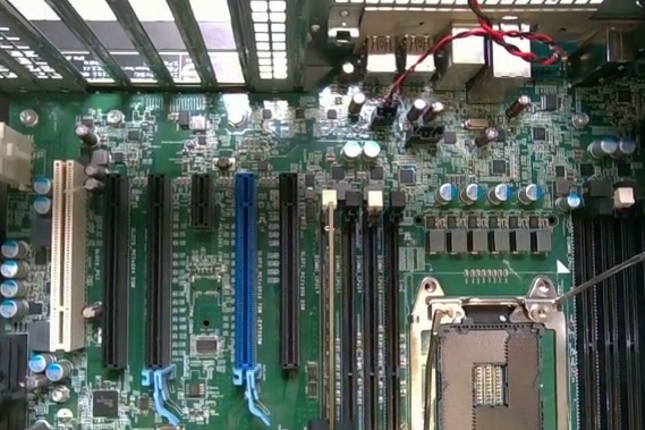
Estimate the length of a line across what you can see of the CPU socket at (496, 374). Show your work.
Physical size: about 7.7 cm
Endpoints: (410, 374), (567, 374)
Size in pixels = 567 - 410 = 157 px
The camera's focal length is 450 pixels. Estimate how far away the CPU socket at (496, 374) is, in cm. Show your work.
Distance = focal length * physical size / size in pixels = 450 * 7.7 / 157 = 22.1 cm
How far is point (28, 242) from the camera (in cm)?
21.3
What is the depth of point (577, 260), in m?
0.218
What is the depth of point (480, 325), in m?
0.215
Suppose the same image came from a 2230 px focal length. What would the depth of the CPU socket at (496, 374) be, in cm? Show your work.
Distance = focal length * physical size / size in pixels = 2230 * 7.7 / 157 = 109.4 cm
